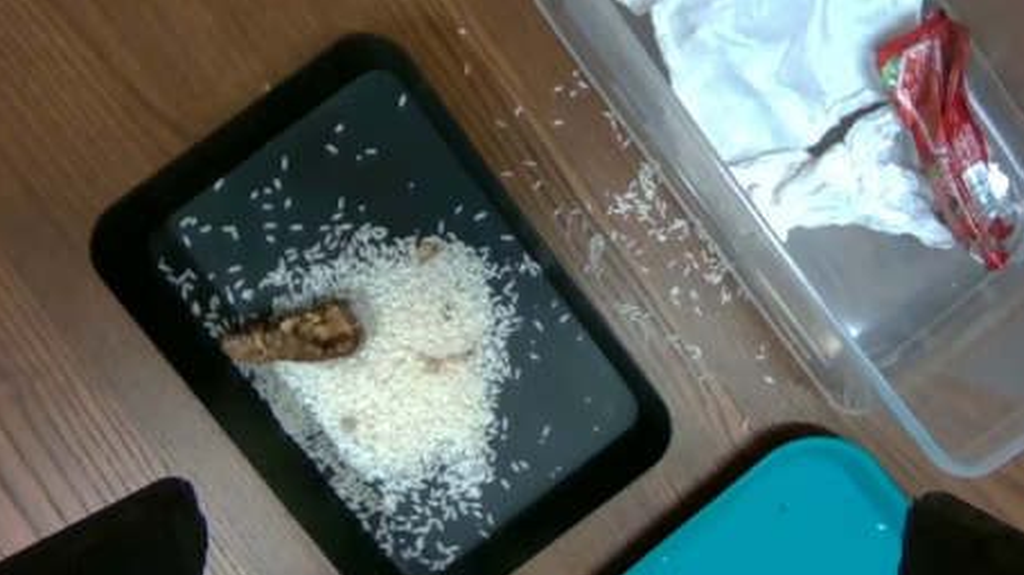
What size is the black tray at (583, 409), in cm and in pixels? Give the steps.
Real size ≈ 28.8 cm
Edges: (225, 127), (538, 550)
Size in pixels = sqrt((538 - 225)^2 + (550 - 127)^2) = 526 px
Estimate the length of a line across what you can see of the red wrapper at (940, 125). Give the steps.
Real size ≈ 12.3 cm
Edges: (918, 27), (970, 251)
Size in pixels = sqrt((970 - 918)^2 + (251 - 27)^2) = 230 px
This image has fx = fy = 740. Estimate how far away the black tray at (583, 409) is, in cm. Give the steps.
Depth = focal length * real size / size in pixels = 740 * 28.8 / 526 = 40.5 cm
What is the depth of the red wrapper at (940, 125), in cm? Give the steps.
Depth = focal length * real size / size in pixels = 740 * 12.3 / 230 = 39.6 cm
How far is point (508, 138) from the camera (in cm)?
40.6
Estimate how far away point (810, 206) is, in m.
0.403
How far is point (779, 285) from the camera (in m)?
0.422
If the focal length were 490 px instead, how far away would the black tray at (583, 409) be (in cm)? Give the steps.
Depth = focal length * real size / size in pixels = 490 * 28.8 / 526 = 26.8 cm
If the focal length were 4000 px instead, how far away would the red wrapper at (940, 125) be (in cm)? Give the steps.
Depth = focal length * real size / size in pixels = 4000 * 12.3 / 230 = 213.9 cm
